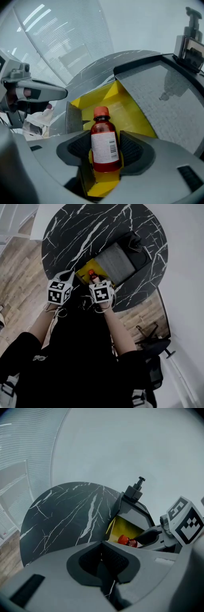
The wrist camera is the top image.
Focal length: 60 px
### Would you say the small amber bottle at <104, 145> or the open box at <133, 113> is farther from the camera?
open box

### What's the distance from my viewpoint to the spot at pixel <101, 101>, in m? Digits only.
0.163

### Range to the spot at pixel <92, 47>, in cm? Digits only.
73.1

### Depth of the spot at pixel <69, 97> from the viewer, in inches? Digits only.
9.5

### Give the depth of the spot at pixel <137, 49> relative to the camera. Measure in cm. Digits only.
30.6

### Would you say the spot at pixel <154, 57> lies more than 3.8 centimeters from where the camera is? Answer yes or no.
Yes.

